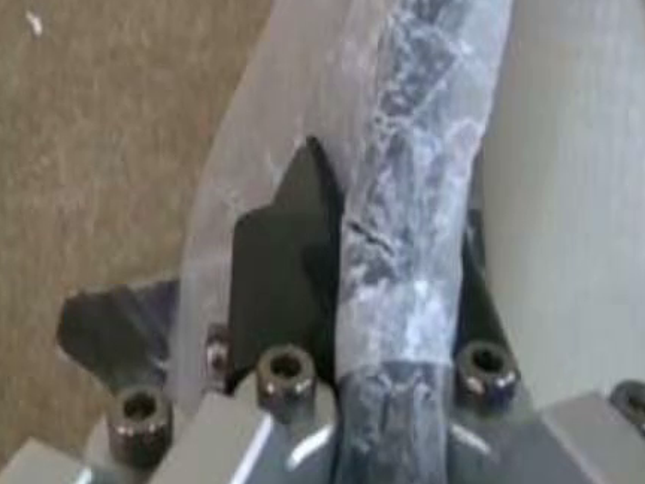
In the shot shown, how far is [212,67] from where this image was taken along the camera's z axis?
508 millimetres

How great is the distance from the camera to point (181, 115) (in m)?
0.486

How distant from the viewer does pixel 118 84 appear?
19.15 inches

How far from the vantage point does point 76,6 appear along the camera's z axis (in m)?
0.504

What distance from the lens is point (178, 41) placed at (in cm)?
51.1

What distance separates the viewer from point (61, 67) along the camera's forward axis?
0.482 metres

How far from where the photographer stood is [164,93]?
491mm
